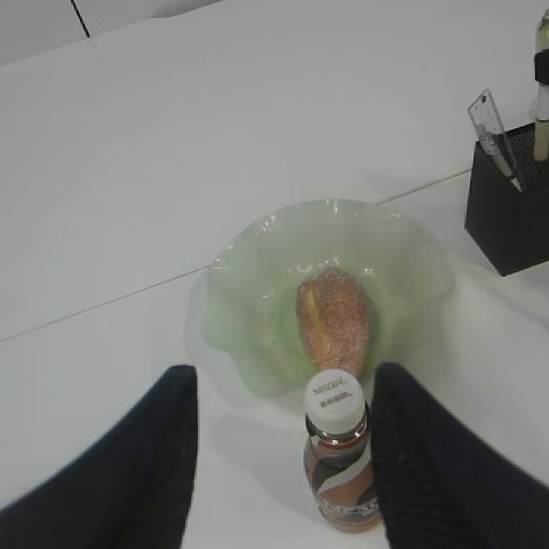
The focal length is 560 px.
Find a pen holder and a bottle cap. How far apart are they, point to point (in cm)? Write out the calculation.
Pen holder: pixel (527, 228), depth ~ 48.1 cm
Bottle cap: pixel (334, 395), depth ~ 30.3 cm
Gap in the image plane ~ 20.8 cm
Depth gap = 48.1 - 30.3 = 17.8 cm
Straight-line distance = sqrt(gap in the image plane**2 + depth gap**2) = sqrt(20.8**2 + 17.8**2) = 27.4 cm
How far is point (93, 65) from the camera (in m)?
0.926
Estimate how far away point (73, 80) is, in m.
0.904
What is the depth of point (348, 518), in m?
0.374
